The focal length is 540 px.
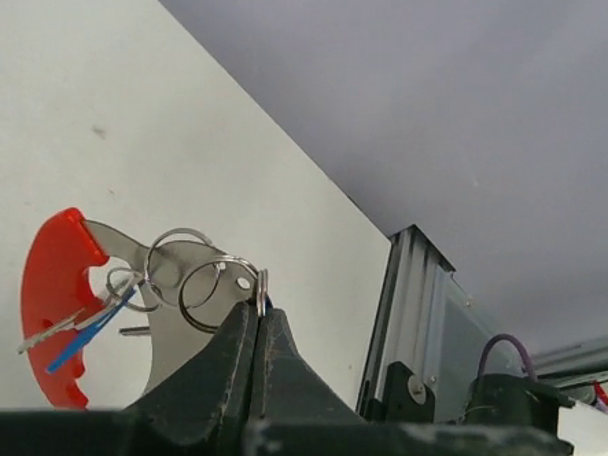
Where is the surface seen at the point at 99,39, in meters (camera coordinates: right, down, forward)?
(-0.171, -0.157, 0.449)

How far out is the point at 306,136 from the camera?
64.3cm

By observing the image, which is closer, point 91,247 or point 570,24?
point 91,247

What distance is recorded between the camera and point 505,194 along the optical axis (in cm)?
63.1

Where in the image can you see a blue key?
(89, 330)

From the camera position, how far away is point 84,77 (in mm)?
420

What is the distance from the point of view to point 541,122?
56.6 cm

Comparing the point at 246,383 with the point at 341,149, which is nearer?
the point at 246,383

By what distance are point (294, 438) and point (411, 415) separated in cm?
51.7

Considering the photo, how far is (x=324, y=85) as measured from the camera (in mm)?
599

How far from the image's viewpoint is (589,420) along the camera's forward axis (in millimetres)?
386

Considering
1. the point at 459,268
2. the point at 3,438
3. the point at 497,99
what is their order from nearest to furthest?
the point at 3,438
the point at 497,99
the point at 459,268

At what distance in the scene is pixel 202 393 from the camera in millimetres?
84

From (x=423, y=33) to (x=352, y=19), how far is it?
7.1 centimetres

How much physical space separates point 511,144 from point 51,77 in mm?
452

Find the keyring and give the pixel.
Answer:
[48, 305]

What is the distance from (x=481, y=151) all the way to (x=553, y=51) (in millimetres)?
123

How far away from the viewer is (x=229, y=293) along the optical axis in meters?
0.15

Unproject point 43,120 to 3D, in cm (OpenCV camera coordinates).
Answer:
(-18.5, -7.6, 37.6)
